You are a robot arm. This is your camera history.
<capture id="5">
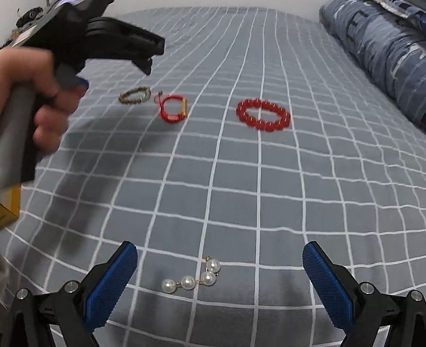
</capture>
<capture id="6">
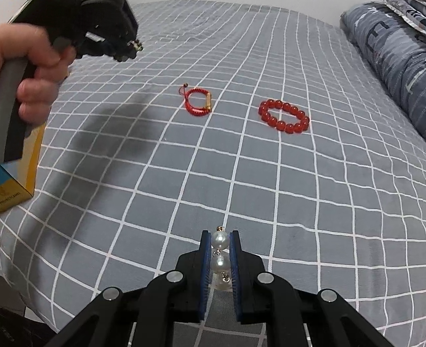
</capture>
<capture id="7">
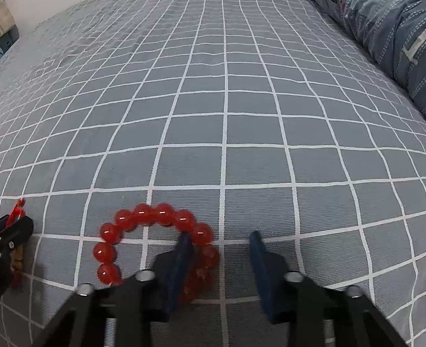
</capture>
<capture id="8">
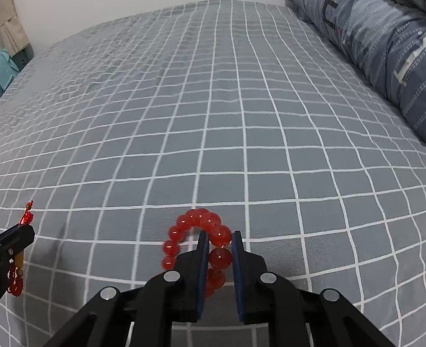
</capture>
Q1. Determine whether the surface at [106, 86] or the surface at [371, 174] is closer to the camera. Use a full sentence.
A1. Out of the surface at [106, 86] and the surface at [371, 174], closest to the camera is the surface at [371, 174].

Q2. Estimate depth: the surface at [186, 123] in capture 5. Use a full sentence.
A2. The surface at [186, 123] in capture 5 is at a depth of 272mm.

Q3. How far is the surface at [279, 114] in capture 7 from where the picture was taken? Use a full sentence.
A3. The distance from the camera to the surface at [279, 114] in capture 7 is 167mm.

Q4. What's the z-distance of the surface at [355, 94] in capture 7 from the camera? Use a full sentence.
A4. The surface at [355, 94] in capture 7 appears at a camera distance of 190mm.

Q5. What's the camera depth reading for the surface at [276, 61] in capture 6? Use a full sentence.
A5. The surface at [276, 61] in capture 6 appears at a camera distance of 463mm.

